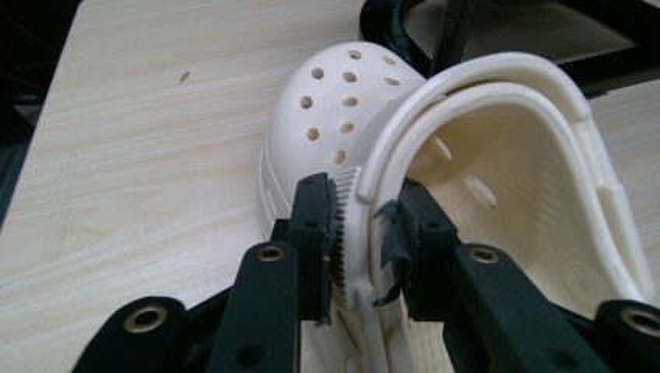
<question>Quick one: depth of point 150,306 (m)?</question>
<answer>0.060 m</answer>
<question>Is point 164,148 less than 0.11 m out from the lens? Yes or no?</question>
<answer>no</answer>
<question>How far does point 215,52 lie from the point of view of this shot (m)?</question>
<answer>0.312 m</answer>
<question>Which is the closer of the two, point 207,327 or point 287,52?</question>
<answer>point 207,327</answer>
<question>Checking: how far is point 431,213 from my camera right now (m)?</question>
<answer>0.082 m</answer>
